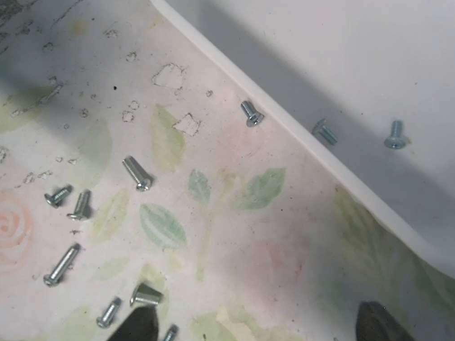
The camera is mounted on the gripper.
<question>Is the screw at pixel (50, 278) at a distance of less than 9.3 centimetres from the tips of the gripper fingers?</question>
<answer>no</answer>
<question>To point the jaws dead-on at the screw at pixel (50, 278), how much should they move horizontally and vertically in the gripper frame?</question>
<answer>left: 12.1 centimetres and down: 6.6 centimetres</answer>
